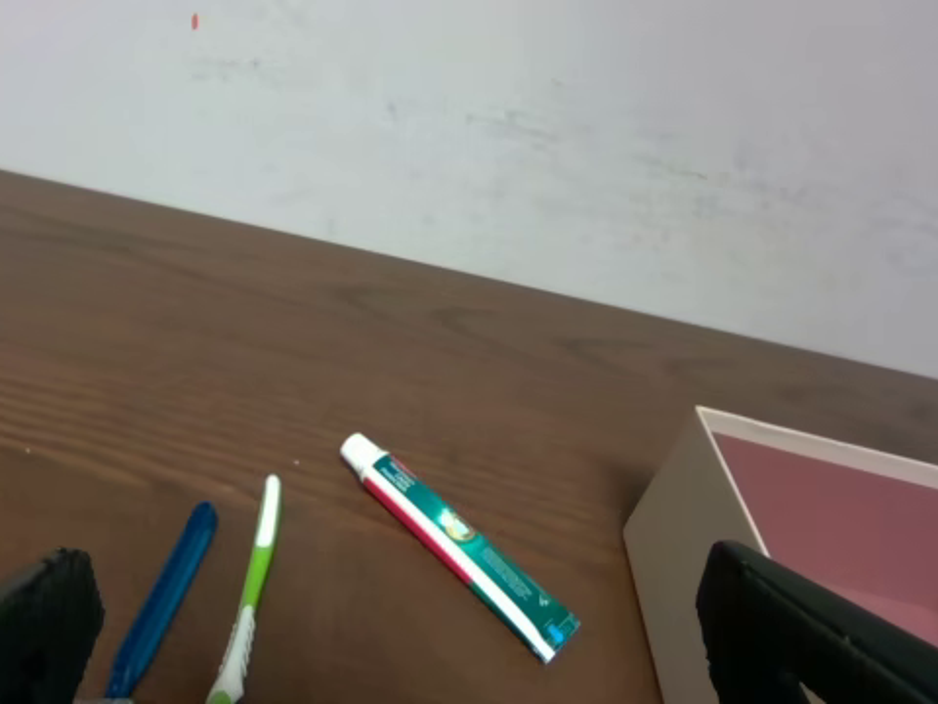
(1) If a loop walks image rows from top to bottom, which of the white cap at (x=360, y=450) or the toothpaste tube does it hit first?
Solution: the white cap
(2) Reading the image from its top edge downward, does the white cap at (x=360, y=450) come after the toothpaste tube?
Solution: no
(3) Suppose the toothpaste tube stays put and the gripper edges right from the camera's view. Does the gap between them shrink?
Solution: yes
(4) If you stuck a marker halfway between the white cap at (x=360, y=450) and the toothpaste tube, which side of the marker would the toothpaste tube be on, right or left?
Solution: right
